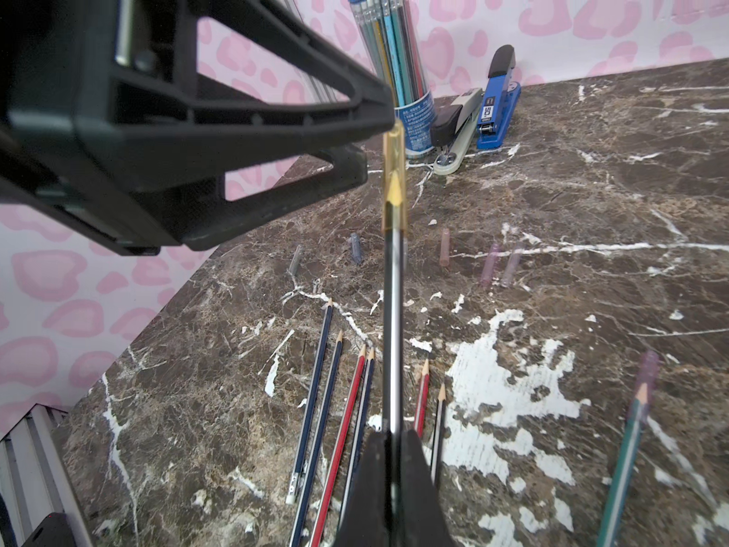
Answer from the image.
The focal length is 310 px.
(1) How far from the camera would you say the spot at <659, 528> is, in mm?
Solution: 151 mm
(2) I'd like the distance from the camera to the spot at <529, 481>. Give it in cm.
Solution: 19 cm
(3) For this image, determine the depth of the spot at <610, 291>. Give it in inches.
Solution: 9 in
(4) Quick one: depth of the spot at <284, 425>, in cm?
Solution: 29 cm
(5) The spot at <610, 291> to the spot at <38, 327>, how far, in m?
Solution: 0.70 m
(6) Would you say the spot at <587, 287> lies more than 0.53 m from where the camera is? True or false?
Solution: False
